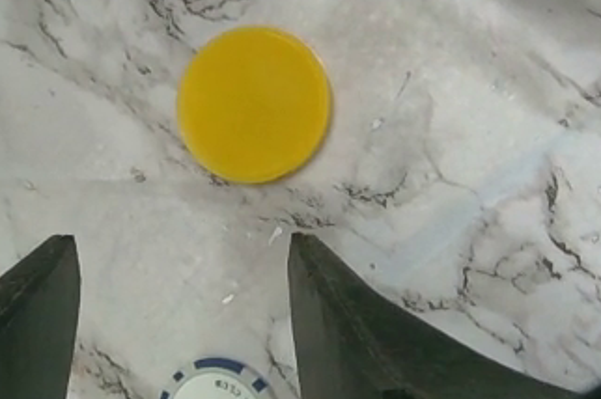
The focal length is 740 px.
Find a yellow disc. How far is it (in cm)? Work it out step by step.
Location: (254, 96)
Edges: (253, 28), (253, 181)
Span in pixels = 181 - 28 = 153 px
Physical span ≈ 4.9 cm
Distance = focal length · physical span / span in pixels = 740 · 4.9 / 153 = 23.7 cm
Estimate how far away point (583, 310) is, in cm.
20.0
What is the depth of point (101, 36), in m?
0.26
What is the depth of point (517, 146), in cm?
20.9
